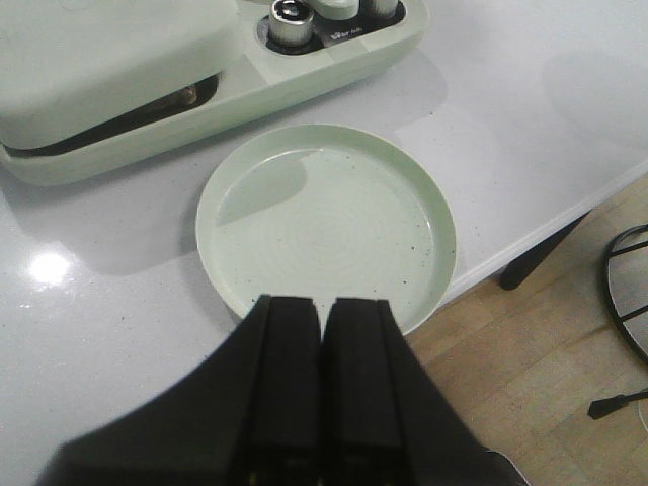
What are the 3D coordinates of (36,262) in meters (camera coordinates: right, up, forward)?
(-0.189, -0.028, 0.329)

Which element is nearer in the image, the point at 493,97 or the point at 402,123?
the point at 402,123

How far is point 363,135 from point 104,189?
20.0 cm

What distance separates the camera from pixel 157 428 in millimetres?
68

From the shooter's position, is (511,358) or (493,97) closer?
(493,97)

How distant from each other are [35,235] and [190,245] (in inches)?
4.02

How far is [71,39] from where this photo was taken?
29.2 centimetres

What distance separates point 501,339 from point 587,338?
21.7 centimetres

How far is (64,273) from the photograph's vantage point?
0.328m

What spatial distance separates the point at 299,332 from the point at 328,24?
1.132 feet

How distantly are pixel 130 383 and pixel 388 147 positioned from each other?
24.8 centimetres

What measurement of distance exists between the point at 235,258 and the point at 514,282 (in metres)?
1.017

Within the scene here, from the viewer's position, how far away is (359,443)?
0.070 m

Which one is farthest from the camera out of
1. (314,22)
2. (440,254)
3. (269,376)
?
(314,22)

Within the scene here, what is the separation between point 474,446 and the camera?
72 mm

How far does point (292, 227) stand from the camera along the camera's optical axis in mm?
364

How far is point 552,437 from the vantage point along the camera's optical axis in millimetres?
1068

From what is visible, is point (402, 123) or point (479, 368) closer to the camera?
point (402, 123)

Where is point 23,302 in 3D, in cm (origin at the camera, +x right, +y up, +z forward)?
(-19.0, -5.1, 31.5)

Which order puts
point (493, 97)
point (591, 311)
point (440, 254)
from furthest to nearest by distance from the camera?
point (591, 311) > point (493, 97) > point (440, 254)

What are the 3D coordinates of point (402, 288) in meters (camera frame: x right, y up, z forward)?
(0.055, -0.048, 0.350)

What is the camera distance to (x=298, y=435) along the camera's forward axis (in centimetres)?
7.2

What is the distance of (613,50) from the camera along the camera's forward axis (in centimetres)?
53.5
